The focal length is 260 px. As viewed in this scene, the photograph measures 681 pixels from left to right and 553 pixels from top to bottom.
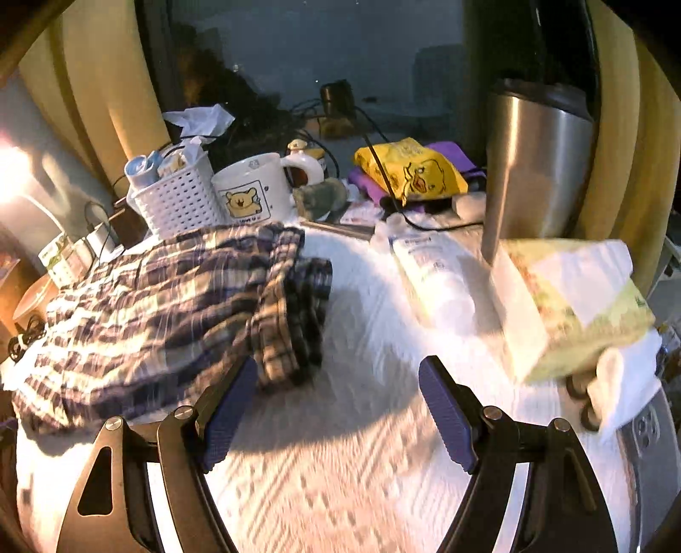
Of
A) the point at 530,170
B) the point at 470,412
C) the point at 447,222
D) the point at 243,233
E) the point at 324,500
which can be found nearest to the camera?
the point at 470,412

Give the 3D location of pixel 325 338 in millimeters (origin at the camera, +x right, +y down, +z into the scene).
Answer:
(-9, 34, 190)

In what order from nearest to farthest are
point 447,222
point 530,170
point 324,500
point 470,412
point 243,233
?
point 470,412
point 324,500
point 530,170
point 243,233
point 447,222

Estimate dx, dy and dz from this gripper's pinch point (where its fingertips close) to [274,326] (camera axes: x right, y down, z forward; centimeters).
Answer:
(-3.7, -1.7, 1.6)

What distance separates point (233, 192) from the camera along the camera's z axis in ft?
0.926

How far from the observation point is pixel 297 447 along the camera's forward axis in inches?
5.28

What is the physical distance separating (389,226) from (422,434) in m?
0.195

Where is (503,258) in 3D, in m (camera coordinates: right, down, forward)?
(0.116, -0.024, 0.157)

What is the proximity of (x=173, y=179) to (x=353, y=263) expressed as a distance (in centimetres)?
23.4

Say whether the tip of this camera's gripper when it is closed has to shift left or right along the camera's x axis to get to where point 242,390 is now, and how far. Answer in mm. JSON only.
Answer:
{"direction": "left", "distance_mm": 38}

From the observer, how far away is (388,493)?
0.352ft

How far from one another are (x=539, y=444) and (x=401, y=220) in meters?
0.241

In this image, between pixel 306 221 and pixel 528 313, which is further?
pixel 306 221

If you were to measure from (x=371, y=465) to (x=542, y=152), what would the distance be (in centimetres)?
22.3

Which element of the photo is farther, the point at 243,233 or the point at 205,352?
the point at 243,233

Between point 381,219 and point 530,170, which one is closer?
point 530,170

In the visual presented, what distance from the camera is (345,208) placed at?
0.994ft

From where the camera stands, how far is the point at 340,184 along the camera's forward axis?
0.296m

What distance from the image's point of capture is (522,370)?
0.416 ft

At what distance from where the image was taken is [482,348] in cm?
15.9

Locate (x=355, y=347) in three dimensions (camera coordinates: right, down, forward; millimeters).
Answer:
(12, 39, 180)

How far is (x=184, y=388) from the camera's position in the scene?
13.9 centimetres

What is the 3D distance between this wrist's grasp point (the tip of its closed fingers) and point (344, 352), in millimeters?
50

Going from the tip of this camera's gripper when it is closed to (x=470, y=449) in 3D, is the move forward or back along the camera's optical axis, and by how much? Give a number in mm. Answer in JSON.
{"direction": "back", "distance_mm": 70}

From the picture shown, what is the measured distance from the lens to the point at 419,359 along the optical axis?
0.538ft

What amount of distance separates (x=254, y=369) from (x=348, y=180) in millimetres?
321

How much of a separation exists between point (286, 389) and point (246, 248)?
0.387 feet
